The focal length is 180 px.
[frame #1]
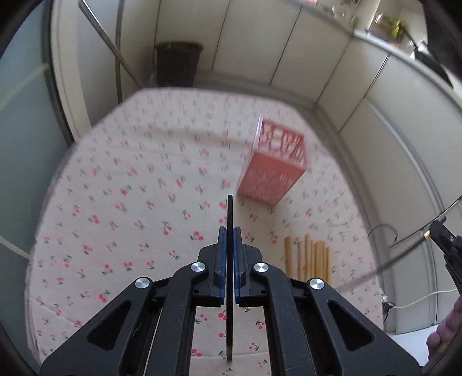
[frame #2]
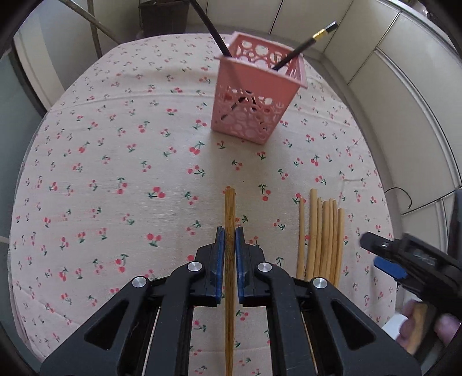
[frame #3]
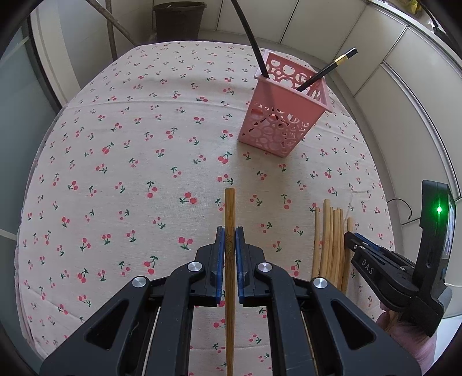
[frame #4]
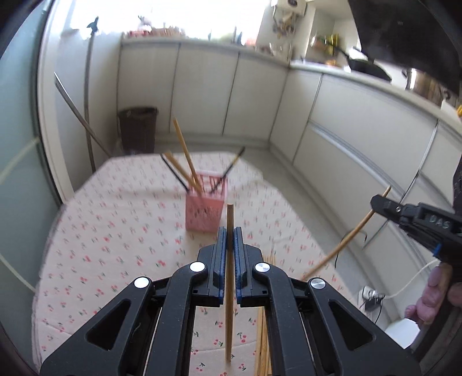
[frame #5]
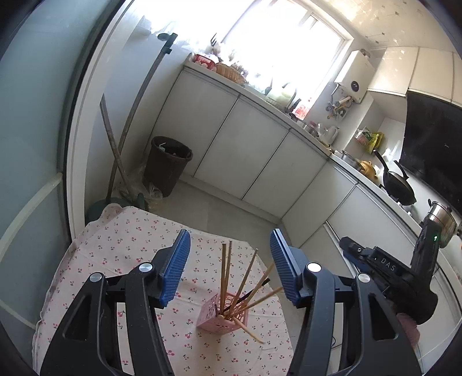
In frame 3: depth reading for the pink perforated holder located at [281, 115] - 16.4 cm
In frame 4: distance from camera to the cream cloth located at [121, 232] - 31.2 cm
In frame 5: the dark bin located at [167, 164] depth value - 89.2 cm
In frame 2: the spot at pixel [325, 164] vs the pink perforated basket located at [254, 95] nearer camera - the pink perforated basket located at [254, 95]
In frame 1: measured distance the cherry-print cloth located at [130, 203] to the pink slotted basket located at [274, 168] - 20.6 cm
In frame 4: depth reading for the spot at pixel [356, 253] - 67.4 cm
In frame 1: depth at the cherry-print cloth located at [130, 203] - 22.6 cm
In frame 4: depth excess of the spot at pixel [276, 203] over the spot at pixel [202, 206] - 18.0 cm
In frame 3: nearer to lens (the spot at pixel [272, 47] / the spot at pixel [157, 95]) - the spot at pixel [157, 95]
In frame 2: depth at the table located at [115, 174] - 16.4 cm
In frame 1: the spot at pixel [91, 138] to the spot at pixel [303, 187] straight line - 44.1 cm
